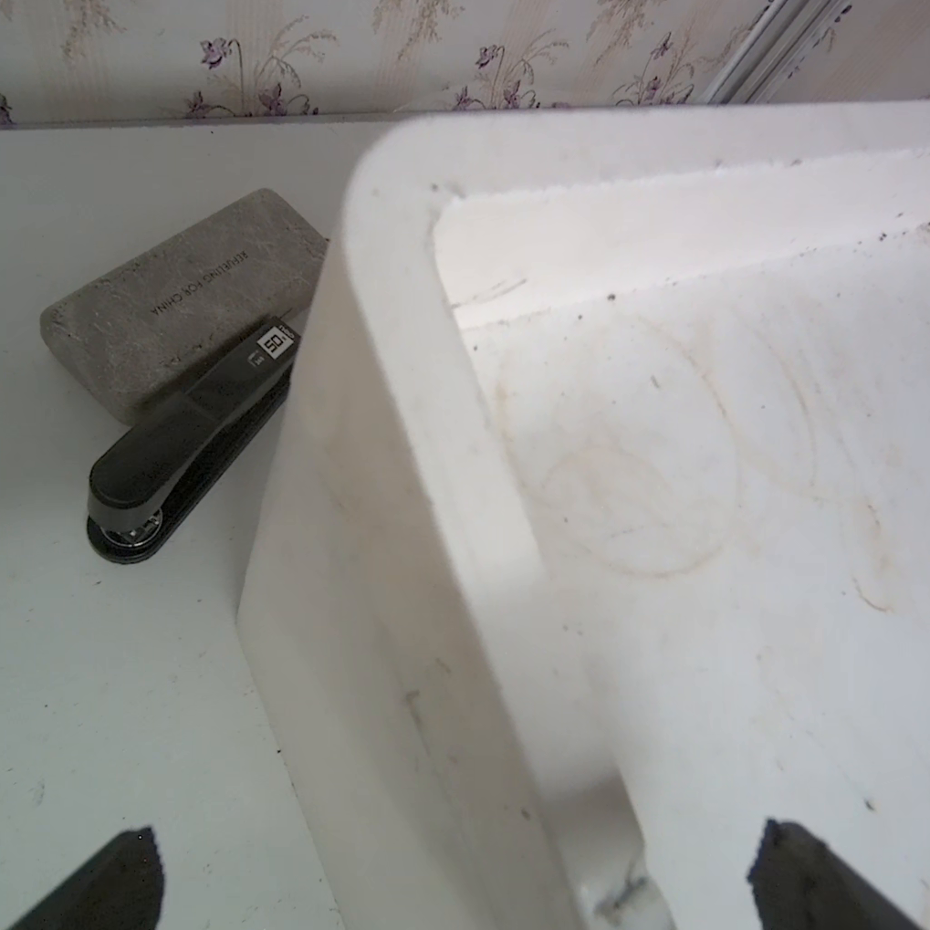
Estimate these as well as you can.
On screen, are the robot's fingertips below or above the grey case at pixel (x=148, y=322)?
below

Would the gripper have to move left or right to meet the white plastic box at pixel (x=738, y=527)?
right

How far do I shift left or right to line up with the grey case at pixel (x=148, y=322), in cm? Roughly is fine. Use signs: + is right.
-17

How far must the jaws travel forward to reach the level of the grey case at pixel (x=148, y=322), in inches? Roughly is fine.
11

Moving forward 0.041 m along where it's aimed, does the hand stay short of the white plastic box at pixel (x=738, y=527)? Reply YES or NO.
YES

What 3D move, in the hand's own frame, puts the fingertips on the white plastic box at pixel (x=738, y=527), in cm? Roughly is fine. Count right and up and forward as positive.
6, 2, 6

